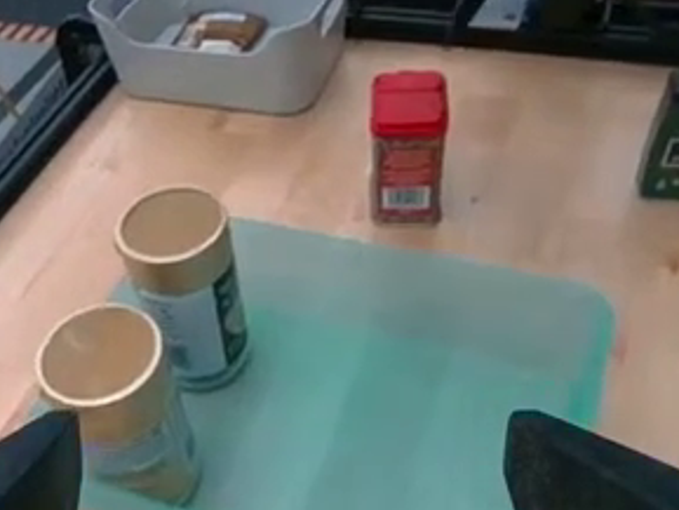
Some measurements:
Input: Estimate the distance between the camera and the point at (487, 12). A rough figure will do. Don't use digits.
Output: Sixty-nine centimetres.
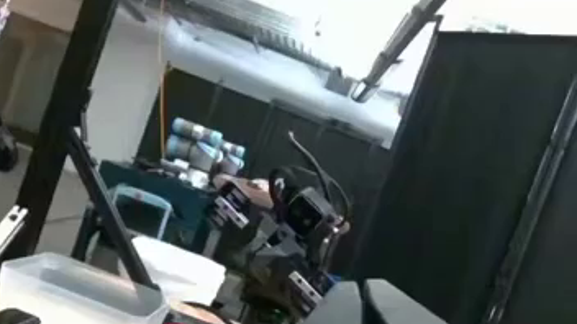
Input: Estimate the distance between the camera and the point at (145, 144). A rough figure will do. Don't use digits.
Output: Five hundred centimetres.
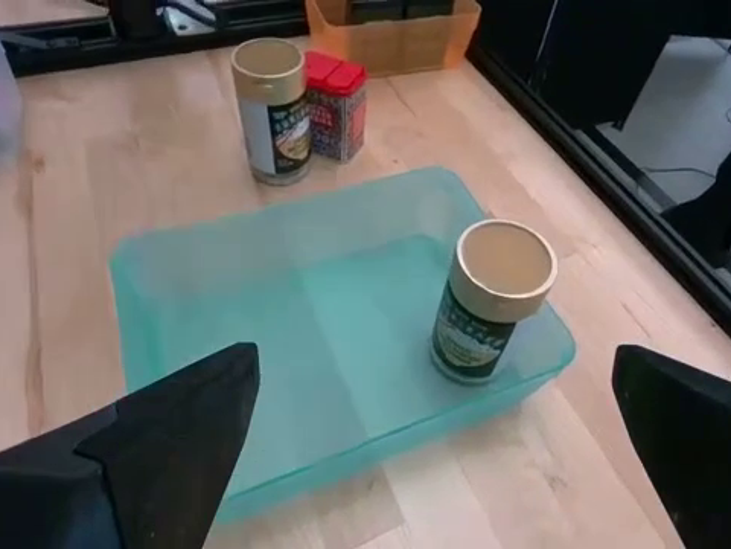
Input: Estimate the distance between the camera and the point at (593, 109). A rough figure will do. Don't use digits.
Output: One hundred seventy-nine centimetres.
